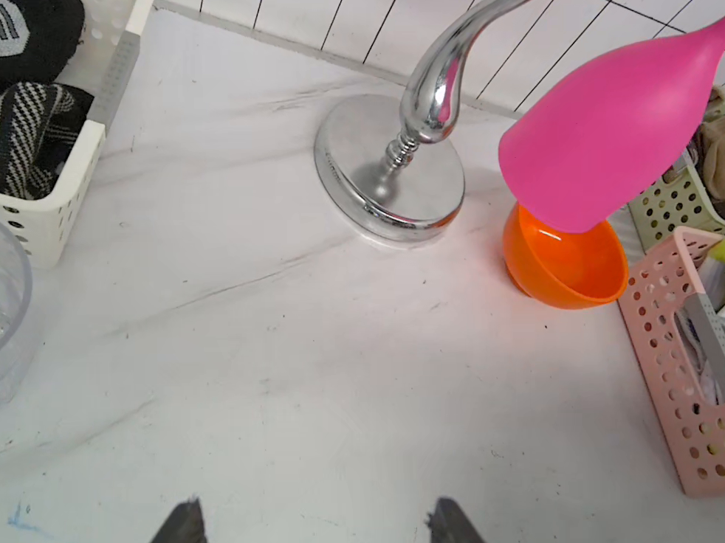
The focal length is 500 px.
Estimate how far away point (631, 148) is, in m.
0.262
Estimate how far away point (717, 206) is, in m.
0.529
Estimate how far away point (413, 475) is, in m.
0.337
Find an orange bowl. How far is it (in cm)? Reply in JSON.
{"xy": [593, 269], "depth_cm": 44.6}
